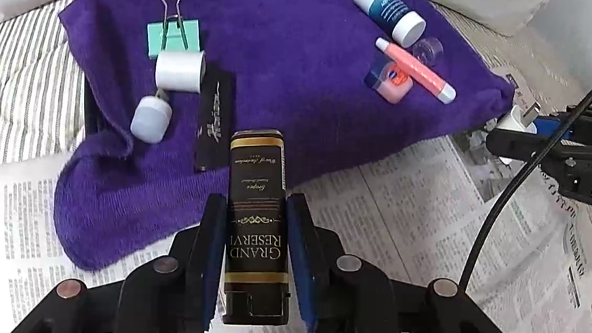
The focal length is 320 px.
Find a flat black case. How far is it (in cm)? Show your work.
Position in the image: (214, 119)
Edges: (198, 116), (234, 118)
Size in the image = √((234 - 198)² + (118 - 116)²) = 36 px
Real size ≈ 2.4 cm
Distance = focal length × real size / size in the image = 320 × 2.4 / 36 = 21.3 cm
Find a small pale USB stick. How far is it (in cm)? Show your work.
Position in the image: (151, 118)
Edges: (135, 110), (169, 122)
Size in the image = √((169 - 135)² + (122 - 110)²) = 36 px
Real size ≈ 2.3 cm
Distance = focal length × real size / size in the image = 320 × 2.3 / 36 = 20.4 cm
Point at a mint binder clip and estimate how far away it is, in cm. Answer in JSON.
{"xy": [174, 33], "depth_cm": 24.2}
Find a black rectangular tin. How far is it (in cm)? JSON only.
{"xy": [256, 219], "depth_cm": 11.6}
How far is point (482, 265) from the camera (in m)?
0.175
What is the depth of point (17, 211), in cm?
16.4
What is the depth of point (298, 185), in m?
0.202
